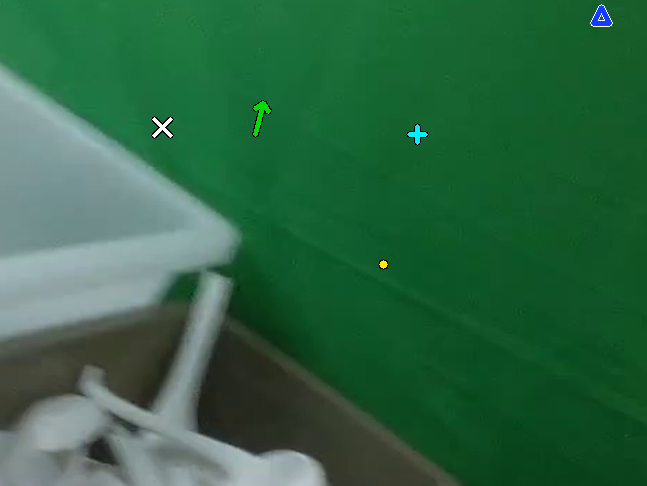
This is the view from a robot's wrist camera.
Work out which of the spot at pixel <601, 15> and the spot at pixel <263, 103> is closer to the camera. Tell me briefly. The spot at pixel <601, 15> is nearer the lens.
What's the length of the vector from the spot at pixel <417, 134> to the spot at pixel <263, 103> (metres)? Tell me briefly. Estimated: 0.104 m.
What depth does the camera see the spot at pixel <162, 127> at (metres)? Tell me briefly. About 0.809 m.
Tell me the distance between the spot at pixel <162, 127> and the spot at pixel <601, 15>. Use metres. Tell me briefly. It's about 0.285 m.
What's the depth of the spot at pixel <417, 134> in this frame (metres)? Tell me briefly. Roughly 0.718 m from the viewpoint.
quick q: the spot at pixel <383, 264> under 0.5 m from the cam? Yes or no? No.
